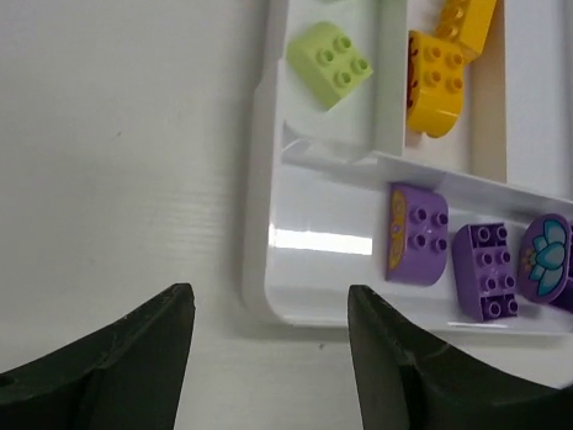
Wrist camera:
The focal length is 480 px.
> The purple block at x=560, y=253 would end up on which side, left or right, if the picture were turned through 360°?
Right
> Counting pixel rows from the top of the image, which of the small green brick at x=324, y=57 or the purple lego at x=481, y=254 has the higher row index?
The purple lego
> If the image were flipped left-to-right, on which side of the purple block at x=560, y=253 would the small green brick at x=324, y=57 be, left or right?
Right
> If the purple lego at x=481, y=254 had to be moved to sit on the centre marker, should it go left or right?
Left
> If the purple lego at x=481, y=254 were slid straight up to the top edge of the photo, would it still be in the left half?
No
